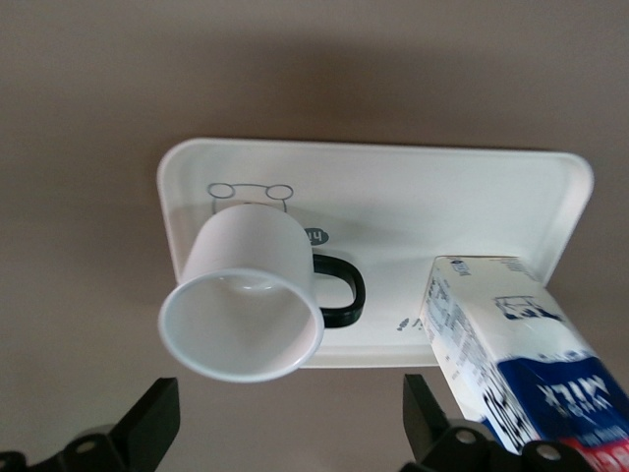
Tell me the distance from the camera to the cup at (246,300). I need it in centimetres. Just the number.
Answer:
30.2
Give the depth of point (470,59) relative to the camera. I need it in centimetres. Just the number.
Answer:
23.2
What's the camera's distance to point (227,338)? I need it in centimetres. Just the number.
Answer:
26.3
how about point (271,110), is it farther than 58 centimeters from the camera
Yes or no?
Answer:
no
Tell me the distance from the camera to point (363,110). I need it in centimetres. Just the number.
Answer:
24.6
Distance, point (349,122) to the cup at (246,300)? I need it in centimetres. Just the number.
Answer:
15.6
